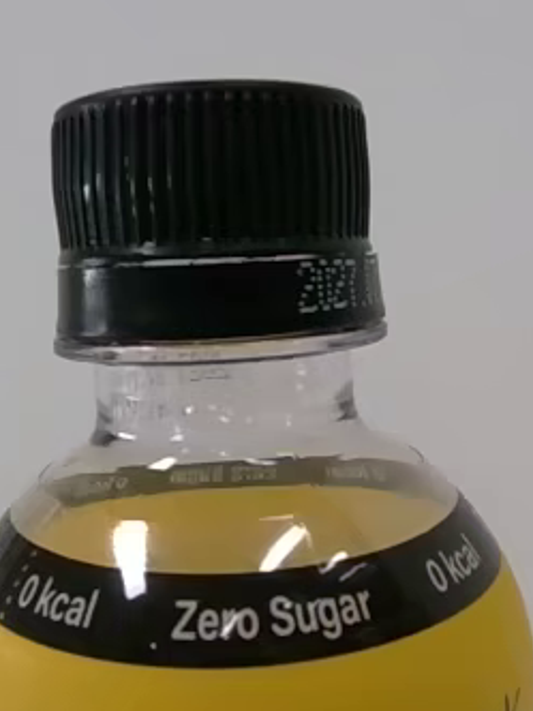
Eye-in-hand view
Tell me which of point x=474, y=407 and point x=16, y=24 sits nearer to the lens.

Point x=474, y=407

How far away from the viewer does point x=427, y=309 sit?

0.357 meters

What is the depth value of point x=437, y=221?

0.360 meters

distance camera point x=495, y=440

0.343 meters

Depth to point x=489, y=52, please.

0.366 meters

